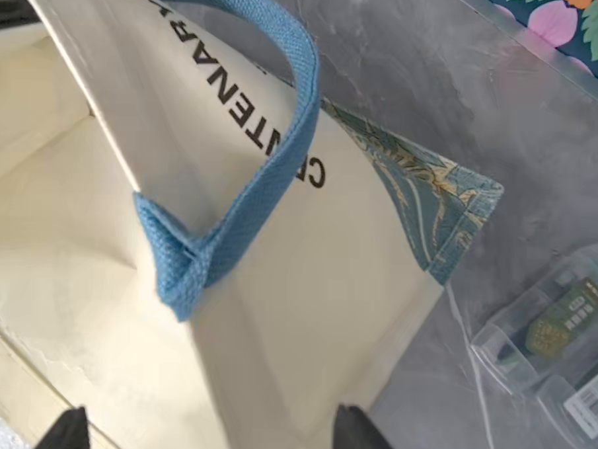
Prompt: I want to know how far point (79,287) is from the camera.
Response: ~0.302 metres.

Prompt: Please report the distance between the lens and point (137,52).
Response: ~0.136 metres.

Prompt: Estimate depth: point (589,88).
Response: ~0.473 metres.

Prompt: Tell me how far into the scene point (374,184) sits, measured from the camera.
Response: ~0.237 metres.

